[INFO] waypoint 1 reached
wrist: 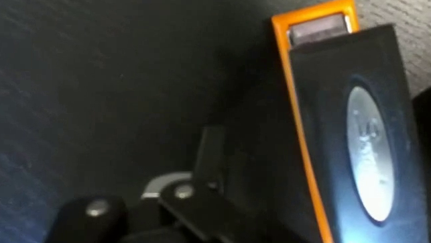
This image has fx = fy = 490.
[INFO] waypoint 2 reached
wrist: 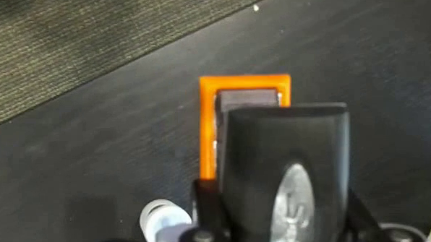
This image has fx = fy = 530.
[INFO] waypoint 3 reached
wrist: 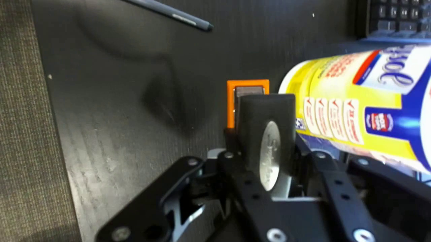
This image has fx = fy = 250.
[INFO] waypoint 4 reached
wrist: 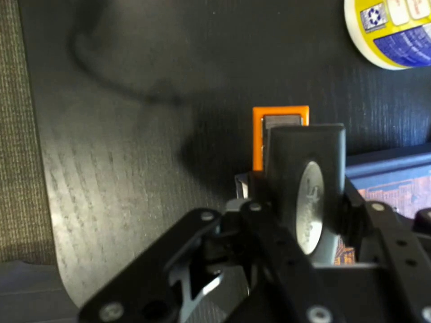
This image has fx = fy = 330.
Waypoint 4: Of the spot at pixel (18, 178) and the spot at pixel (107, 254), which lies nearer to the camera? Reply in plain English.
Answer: Looks like the spot at pixel (107, 254).
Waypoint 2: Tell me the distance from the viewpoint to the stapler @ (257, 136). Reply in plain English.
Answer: Around 142 mm.
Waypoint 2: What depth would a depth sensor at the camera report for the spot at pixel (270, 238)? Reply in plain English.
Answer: Roughly 143 mm from the viewpoint.
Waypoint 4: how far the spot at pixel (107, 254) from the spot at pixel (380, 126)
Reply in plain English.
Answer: Roughly 266 mm in a straight line.
